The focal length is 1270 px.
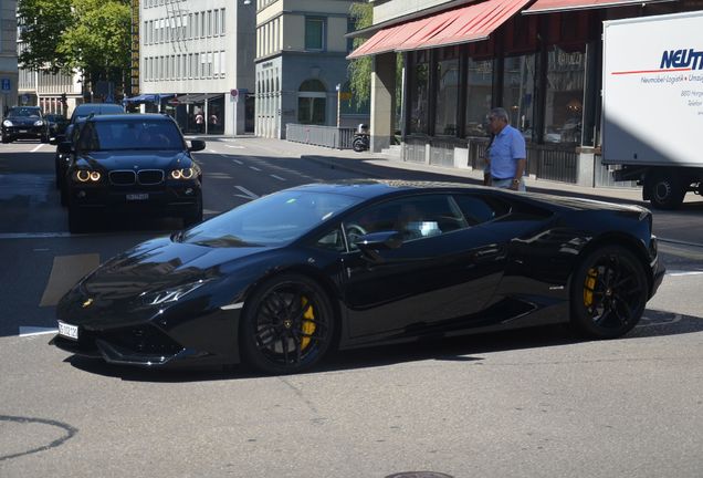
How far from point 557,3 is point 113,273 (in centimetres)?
2406

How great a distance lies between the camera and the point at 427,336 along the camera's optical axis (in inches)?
334

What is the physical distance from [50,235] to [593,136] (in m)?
16.7

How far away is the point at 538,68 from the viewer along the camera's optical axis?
3412 centimetres

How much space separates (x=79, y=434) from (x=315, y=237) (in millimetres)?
2294

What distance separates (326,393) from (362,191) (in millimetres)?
1745

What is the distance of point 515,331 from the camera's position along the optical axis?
32.0 ft

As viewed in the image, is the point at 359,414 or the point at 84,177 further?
the point at 84,177

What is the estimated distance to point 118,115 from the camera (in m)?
19.0

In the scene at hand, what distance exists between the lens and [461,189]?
888cm

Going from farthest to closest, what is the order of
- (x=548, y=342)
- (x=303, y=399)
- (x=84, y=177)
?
(x=84, y=177) → (x=548, y=342) → (x=303, y=399)

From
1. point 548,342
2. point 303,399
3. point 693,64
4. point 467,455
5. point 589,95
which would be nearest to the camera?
point 467,455

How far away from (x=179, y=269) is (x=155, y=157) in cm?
994

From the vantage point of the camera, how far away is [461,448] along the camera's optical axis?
6156 mm

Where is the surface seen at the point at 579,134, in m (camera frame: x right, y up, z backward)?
(5.66, 2.59, -31.56)

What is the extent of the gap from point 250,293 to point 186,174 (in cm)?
991

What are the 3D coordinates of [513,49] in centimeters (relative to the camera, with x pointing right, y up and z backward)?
(460, 539, -3616)

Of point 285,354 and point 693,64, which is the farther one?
point 693,64

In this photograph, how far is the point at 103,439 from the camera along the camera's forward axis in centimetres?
629

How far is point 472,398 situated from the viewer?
23.9ft

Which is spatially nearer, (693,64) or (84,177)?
(84,177)

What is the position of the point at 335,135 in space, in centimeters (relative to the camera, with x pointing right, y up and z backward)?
(-76, 489, -6019)

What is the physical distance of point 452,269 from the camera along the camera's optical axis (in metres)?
8.48
